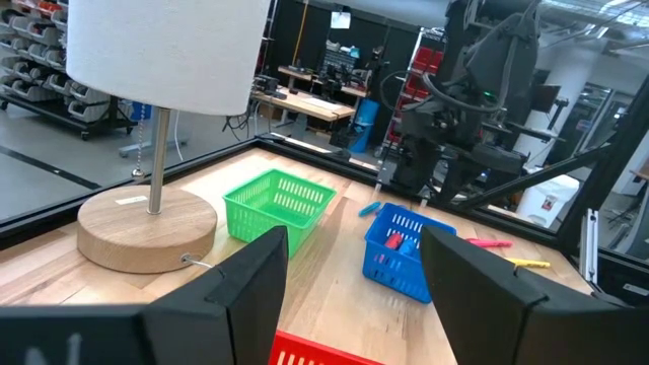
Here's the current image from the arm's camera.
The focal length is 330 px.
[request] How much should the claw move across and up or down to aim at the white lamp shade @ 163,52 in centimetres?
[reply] 14.2 cm to the left; 6.7 cm up
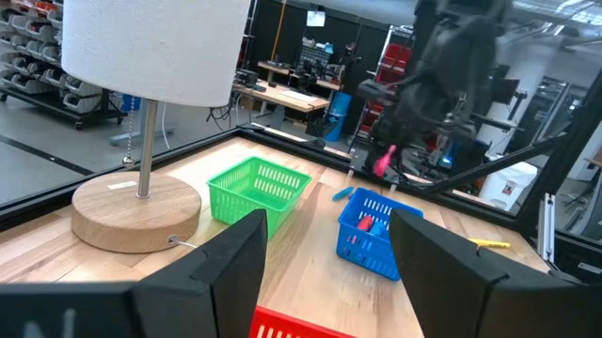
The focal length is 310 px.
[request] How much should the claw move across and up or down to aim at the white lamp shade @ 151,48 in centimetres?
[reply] 14.2 cm to the left; 6.7 cm up
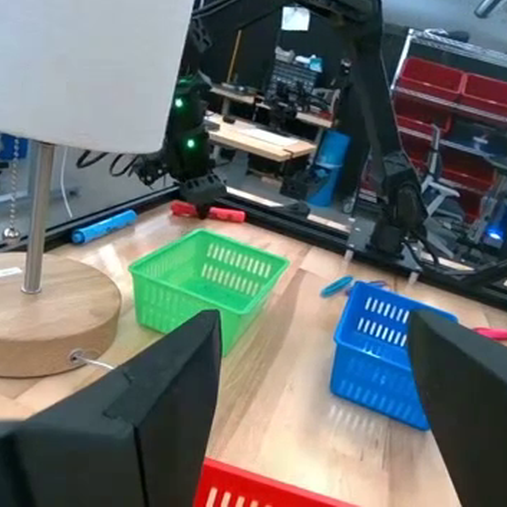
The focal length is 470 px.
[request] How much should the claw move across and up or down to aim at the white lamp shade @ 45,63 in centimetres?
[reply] 14.2 cm to the left; 6.7 cm up
